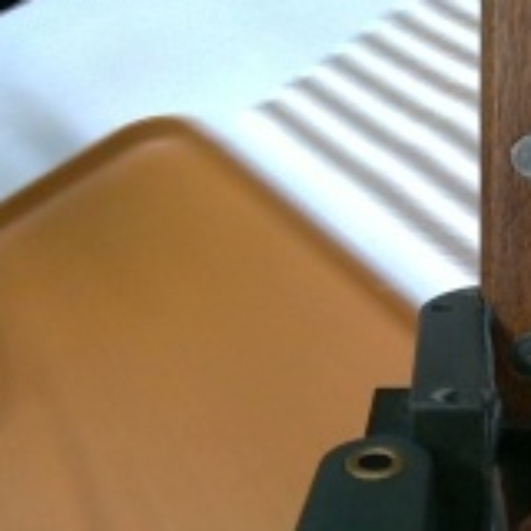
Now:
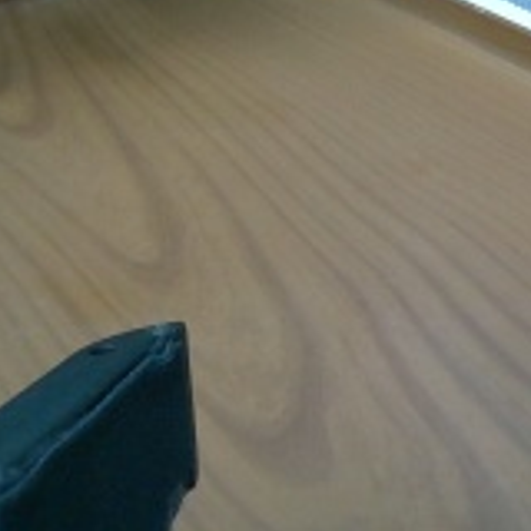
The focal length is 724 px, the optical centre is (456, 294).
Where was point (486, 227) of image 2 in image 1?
out of view
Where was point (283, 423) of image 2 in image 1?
out of view
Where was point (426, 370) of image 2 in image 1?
out of view
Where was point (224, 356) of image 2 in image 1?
out of view
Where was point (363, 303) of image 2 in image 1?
out of view
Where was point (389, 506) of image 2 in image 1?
out of view
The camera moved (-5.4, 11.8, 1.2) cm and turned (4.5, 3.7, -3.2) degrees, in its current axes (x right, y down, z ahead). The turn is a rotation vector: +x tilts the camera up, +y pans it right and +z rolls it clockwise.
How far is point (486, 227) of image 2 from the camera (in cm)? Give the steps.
Same point in image 1: out of view, so can't triangulate
Depth ~ 20.1 cm
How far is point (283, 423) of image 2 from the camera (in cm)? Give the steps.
Same point in image 1: out of view, so can't triangulate
Depth ~ 16.4 cm
